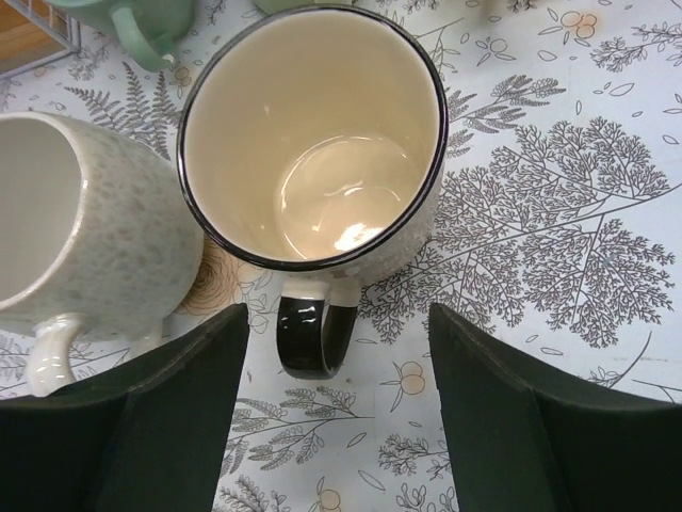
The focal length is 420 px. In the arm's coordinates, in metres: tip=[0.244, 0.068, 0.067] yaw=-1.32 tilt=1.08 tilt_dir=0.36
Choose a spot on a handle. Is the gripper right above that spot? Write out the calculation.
Handle: pixel (311, 344)
Spot straight below the gripper: (337, 314)
Error right in the image ≈ -0.005 m
Error up in the image ≈ -0.010 m
Image right, in the arm's axes = (cos(yaw), sin(yaw)) = (cos(-1.32), sin(-1.32)) = (0.248, -0.969)
Image up, in the arm's axes = (-sin(yaw), cos(yaw)) = (0.969, 0.248)
Move = error right × image right + error up × image up = -0.005 × (0.248, -0.969) + (-0.010) × (0.969, 0.248) = (-0.011, 0.002) m
Goal = tip + move = (0.244, 0.068) + (-0.011, 0.002) = (0.233, 0.070) m
Distance to move = √((-0.011)² + 0.002²) = 0.011 m
Lined up (within 0.02 m)? 0.011 < 0.02, so yes
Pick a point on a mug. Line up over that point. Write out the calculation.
Mug: pixel (313, 133)
Spot straight below the gripper: (337, 314)
Error right in the image ≈ -0.020 m
Error up in the image ≈ 0.090 m
Image right, in the arm's axes = (cos(yaw), sin(yaw)) = (cos(-1.32), sin(-1.32)) = (0.248, -0.969)
Image up, in the arm's axes = (-sin(yaw), cos(yaw)) = (0.969, 0.248)
Move = error right × image right + error up × image up = -0.020 × (0.248, -0.969) + 0.090 × (0.969, 0.248) = (0.082, 0.042) m
Goal = tip + move = (0.244, 0.068) + (0.082, 0.042) = (0.326, 0.110) m
Distance to move = √(0.082² + 0.042²) = 0.092 m
Lined up to begin with (within 0.02 m)? 0.092 ≥ 0.02, so no
